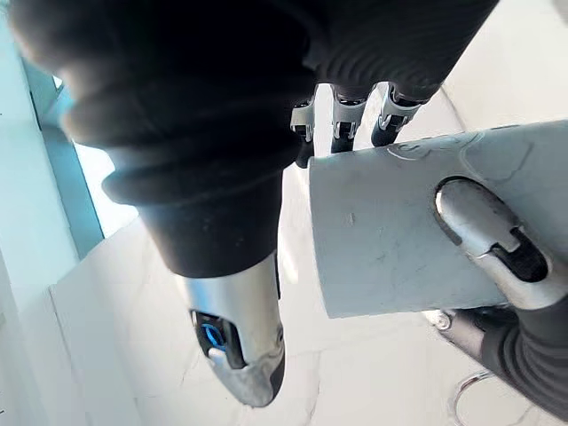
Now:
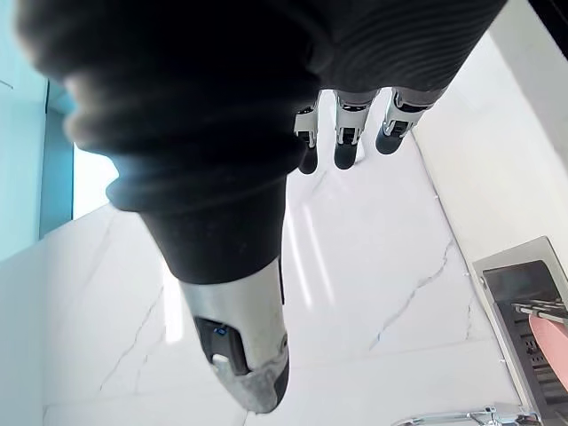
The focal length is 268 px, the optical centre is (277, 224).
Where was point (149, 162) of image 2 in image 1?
on the gripper
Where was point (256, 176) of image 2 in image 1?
on the gripper
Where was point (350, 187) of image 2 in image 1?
hidden
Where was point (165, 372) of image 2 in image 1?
hidden
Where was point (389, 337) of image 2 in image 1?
hidden
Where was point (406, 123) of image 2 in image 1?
on the gripper
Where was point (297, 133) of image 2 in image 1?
on the gripper
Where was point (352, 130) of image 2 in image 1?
on the gripper
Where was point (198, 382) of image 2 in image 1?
hidden
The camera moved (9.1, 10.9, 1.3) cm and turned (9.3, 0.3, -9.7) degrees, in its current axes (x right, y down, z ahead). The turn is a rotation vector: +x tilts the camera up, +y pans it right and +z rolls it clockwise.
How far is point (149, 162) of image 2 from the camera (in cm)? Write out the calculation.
Match in image 1: it moves with the camera, so can't triangulate
Depth by eye ≈ 5.1 cm
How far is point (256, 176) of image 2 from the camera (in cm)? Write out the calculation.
Match in image 1: it moves with the camera, so can't triangulate
Depth by eye ≈ 5.1 cm
